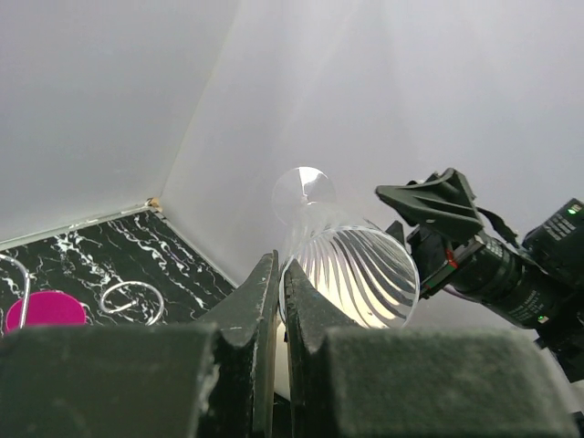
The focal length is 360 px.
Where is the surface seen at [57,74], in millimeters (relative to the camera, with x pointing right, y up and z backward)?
(-372, 240, -575)

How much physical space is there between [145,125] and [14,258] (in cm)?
36.9

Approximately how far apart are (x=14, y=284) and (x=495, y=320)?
87.4 centimetres

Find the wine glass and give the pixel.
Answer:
(351, 270)

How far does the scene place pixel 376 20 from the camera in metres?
0.62

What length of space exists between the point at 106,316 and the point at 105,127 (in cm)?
37.0

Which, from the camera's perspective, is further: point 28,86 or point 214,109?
point 214,109

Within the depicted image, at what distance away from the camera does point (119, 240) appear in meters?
0.81

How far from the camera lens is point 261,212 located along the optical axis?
85.0 cm

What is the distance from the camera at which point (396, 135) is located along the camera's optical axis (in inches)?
25.60

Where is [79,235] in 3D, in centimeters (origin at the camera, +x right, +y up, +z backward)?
(-44.4, -3.1, -76.6)

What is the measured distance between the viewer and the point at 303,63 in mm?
711

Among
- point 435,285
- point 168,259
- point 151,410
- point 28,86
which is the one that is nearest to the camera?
point 151,410

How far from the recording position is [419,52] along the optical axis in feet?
1.96

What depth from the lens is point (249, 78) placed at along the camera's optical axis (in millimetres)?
786

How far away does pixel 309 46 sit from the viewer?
0.70 metres

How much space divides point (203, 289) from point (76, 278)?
25.9 cm

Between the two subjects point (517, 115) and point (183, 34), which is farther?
point (183, 34)
